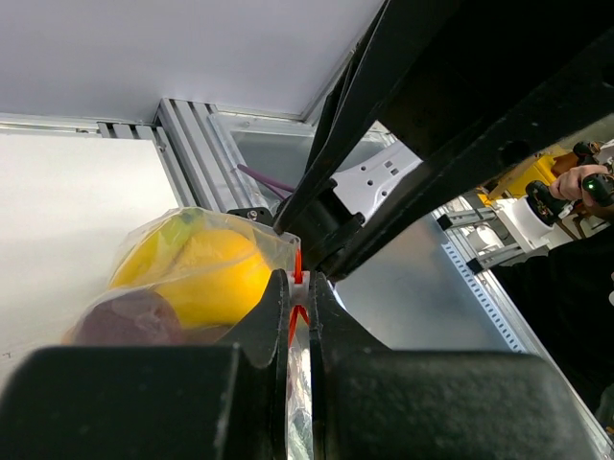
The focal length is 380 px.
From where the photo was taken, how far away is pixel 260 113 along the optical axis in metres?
0.68

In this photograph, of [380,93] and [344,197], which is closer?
[380,93]

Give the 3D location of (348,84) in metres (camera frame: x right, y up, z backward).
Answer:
(0.016, 0.060, -0.151)

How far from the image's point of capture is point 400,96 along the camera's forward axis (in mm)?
130

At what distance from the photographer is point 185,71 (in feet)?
1.75

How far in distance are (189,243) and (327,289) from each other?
0.557 feet

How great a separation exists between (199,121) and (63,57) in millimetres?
188

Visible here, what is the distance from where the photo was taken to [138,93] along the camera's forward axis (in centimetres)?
52.7

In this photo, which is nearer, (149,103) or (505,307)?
(149,103)

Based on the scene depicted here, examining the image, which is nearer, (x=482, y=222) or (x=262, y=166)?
(x=262, y=166)

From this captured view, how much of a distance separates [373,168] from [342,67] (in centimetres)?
35.9

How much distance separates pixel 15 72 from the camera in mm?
426

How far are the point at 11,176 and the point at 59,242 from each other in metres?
0.09

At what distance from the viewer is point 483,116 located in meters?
0.12

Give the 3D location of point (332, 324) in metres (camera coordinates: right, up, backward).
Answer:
(0.006, -0.022, -0.091)

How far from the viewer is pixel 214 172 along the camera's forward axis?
0.53 meters

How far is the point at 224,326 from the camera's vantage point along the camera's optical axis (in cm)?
26.3

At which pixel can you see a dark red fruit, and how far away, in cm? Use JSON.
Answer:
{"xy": [129, 318], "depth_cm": 21.4}
